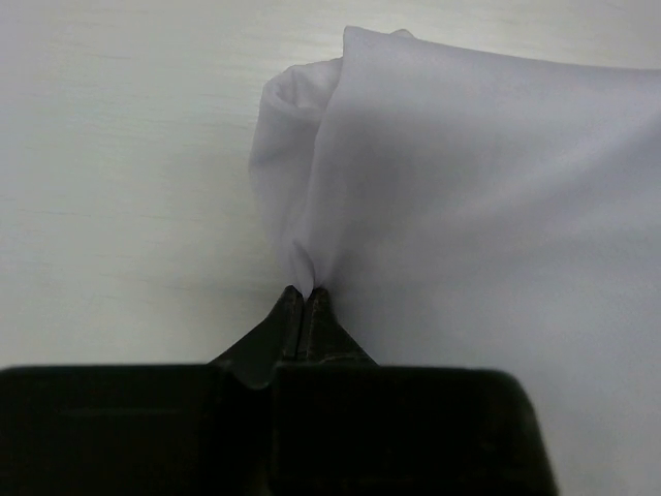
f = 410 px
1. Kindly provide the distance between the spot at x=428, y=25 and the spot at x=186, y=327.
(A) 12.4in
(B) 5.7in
(B)
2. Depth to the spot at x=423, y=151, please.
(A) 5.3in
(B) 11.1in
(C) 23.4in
(A)
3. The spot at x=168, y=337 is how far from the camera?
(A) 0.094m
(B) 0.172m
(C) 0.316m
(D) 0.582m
(B)
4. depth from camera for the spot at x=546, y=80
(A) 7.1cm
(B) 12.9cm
(B)
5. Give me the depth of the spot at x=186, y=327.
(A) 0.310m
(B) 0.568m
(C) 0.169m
(C)
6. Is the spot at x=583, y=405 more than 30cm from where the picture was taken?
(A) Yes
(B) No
(B)
